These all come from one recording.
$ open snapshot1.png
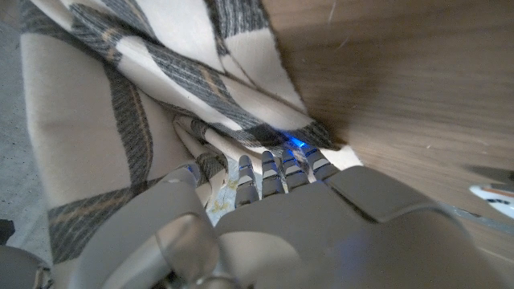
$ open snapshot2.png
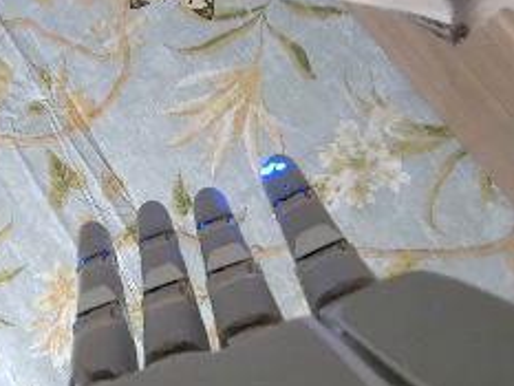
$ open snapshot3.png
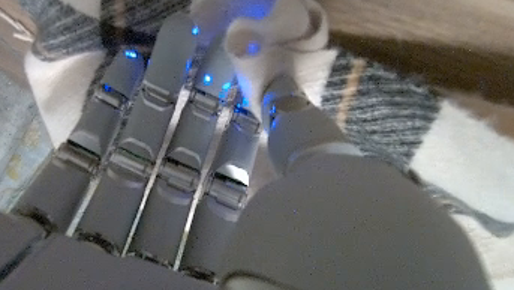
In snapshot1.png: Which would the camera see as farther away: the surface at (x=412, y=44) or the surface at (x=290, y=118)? The surface at (x=290, y=118)
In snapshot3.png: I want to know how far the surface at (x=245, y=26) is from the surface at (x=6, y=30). About 36.1 cm
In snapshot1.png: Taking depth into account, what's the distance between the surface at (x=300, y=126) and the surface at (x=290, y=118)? About 1.0 cm
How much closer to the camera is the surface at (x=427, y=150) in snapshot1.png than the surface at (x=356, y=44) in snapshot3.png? 3.3 cm
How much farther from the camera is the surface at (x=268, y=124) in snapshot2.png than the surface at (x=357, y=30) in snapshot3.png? 34.7 cm
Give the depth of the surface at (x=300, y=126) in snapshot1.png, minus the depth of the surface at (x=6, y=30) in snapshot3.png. -20.4 cm
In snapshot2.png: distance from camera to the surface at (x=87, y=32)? About 48.3 cm
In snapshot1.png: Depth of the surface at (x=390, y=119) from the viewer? About 9.9 cm
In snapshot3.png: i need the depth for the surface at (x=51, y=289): About 5.2 cm
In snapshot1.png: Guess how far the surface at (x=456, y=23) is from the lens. About 5.5 cm
